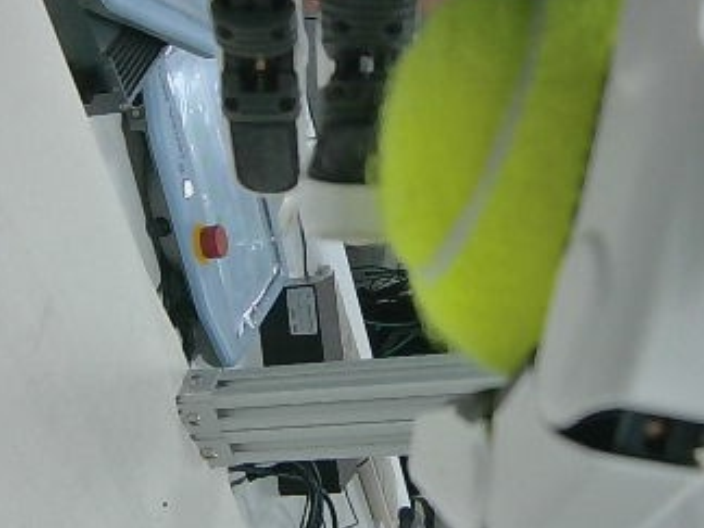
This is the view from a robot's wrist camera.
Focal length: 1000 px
Locate a ball with one point.
Answer: 505,179
What distance separates the point at 524,413 from the point at 46,361?
Answer: 46.7 cm
Looking at this photo, is the point at 209,153 or the point at 526,22 farther from where the picture was taken?
Answer: the point at 209,153
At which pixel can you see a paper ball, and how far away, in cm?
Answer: not found
